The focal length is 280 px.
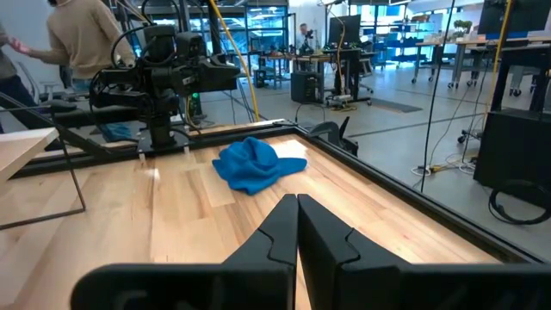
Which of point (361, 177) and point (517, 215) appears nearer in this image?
point (361, 177)

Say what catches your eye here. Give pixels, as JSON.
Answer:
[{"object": "person", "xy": [82, 34]}]

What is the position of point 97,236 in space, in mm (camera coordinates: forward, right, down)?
(394, -251, 114)

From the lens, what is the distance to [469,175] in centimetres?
234.3

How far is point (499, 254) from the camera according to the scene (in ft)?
1.085

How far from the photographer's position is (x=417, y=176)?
2346mm

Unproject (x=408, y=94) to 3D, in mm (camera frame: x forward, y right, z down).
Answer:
(4909, 2373, -1092)

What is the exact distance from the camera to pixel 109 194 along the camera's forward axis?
1.667 feet

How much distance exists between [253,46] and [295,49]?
824mm

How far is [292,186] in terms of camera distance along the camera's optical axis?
0.514m

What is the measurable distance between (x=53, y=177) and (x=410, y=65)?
5.743 metres

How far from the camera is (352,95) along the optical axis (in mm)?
4485

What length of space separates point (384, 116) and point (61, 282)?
13.382 feet

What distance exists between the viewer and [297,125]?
0.826 meters

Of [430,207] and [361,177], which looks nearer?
[430,207]

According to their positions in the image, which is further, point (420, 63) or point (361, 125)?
point (420, 63)

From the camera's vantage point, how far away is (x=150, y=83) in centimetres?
64.3

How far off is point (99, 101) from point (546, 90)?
3.016 metres
